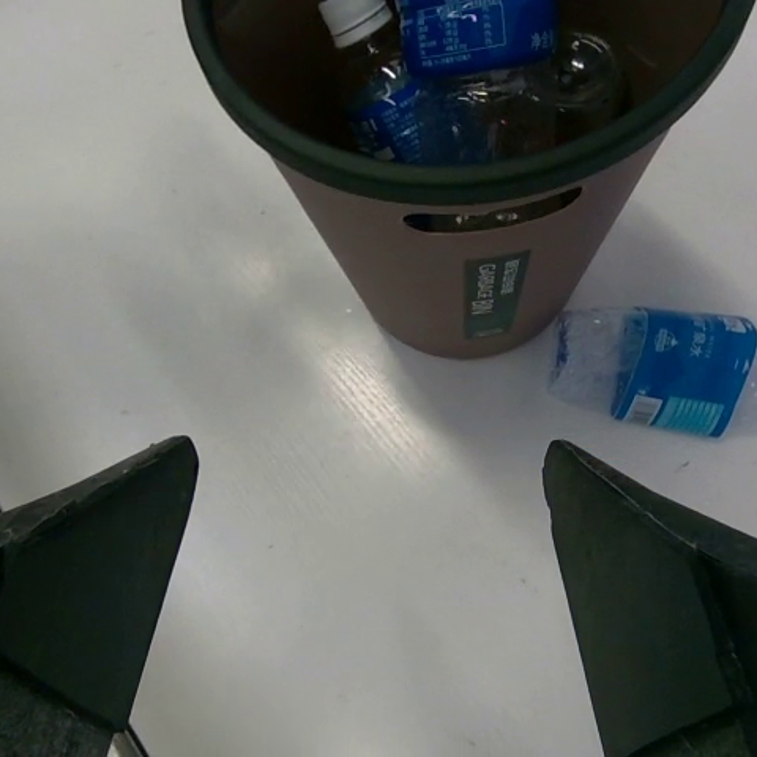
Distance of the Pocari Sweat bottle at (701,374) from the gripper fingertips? Roughly 0.277 metres.
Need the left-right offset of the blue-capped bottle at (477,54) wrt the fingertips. 0.038 metres to the right.
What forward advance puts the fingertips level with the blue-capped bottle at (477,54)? Roughly 0.170 metres.
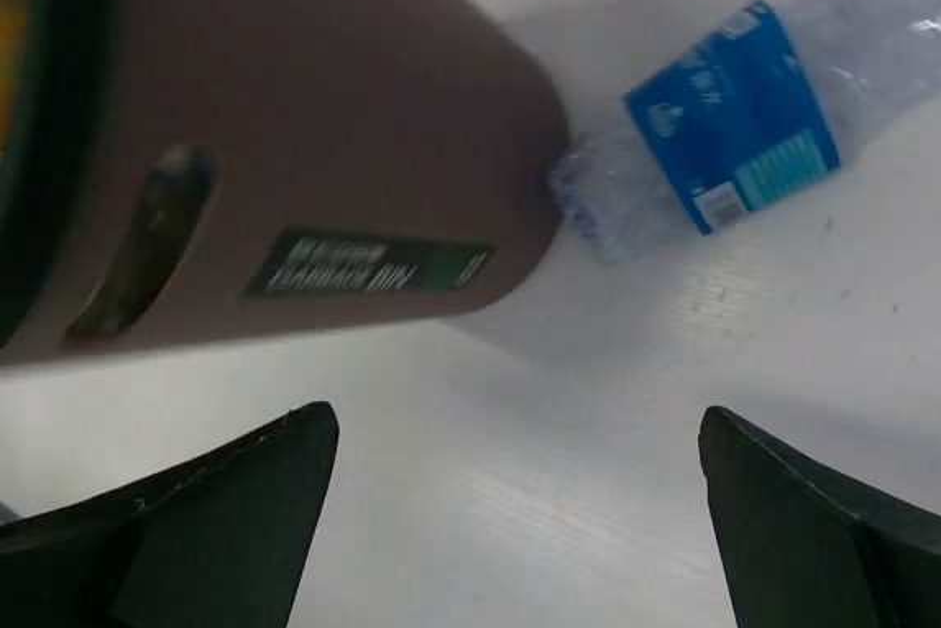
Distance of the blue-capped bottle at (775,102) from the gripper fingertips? Roughly 0.172 metres.
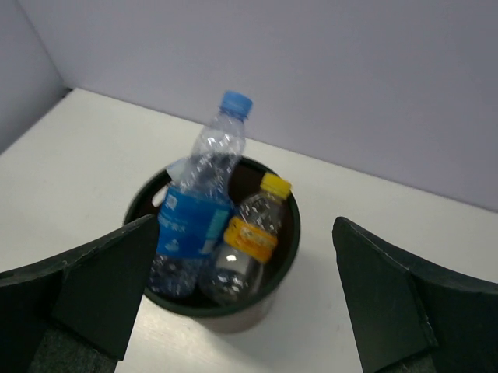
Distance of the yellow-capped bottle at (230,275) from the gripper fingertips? Roughly 0.190 metres.
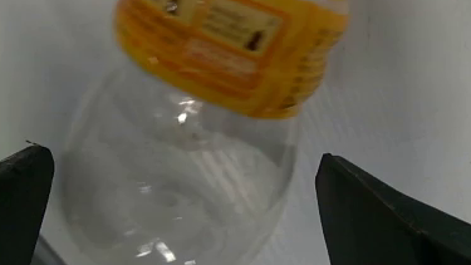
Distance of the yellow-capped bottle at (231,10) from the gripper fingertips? Roughly 0.056 metres.
